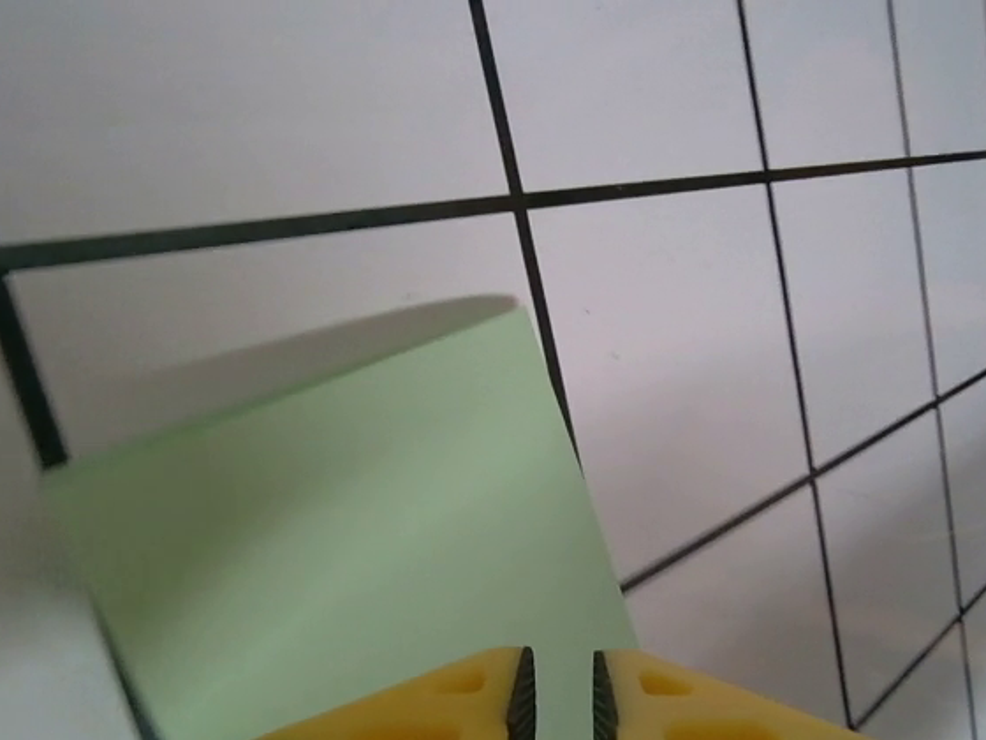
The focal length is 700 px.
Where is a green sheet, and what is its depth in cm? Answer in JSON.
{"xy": [286, 555], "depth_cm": 12.9}
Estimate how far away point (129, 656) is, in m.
0.11
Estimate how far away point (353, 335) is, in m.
0.14
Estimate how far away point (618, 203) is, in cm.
18.0
